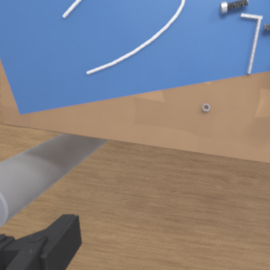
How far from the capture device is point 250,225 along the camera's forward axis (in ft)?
3.240

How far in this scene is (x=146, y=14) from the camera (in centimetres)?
29.6

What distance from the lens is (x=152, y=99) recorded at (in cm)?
32.1

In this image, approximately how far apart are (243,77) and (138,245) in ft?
3.501

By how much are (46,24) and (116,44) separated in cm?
9.1

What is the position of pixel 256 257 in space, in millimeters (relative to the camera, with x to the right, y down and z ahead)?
(576, 591, 1022)

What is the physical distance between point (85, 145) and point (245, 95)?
0.458 metres

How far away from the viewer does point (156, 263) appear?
45.39 inches

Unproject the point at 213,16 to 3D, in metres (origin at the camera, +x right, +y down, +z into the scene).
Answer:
(0.096, -0.146, 0.276)

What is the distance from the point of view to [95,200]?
3.720 feet

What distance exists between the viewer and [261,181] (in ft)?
3.027

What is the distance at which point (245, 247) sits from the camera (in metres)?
1.021

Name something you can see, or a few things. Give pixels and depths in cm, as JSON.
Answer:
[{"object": "bolt", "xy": [233, 5], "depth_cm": 26.0}, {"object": "hex key", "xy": [255, 38], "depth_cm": 26.5}]

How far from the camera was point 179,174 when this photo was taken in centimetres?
100.4
